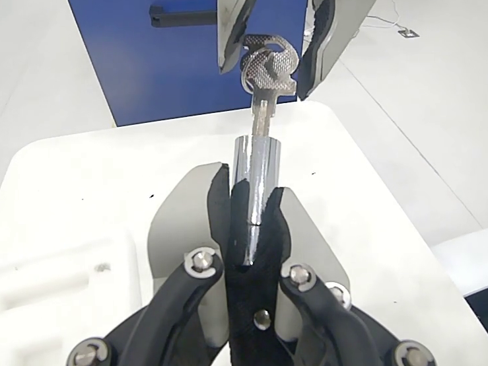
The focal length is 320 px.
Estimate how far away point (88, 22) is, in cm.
54.0
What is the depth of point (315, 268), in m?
0.091
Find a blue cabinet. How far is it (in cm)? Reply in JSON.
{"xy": [179, 13], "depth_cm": 52.8}
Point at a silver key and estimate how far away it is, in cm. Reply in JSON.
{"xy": [266, 73], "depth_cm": 12.7}
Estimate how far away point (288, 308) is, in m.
0.086
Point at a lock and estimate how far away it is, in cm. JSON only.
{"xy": [256, 171], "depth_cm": 12.0}
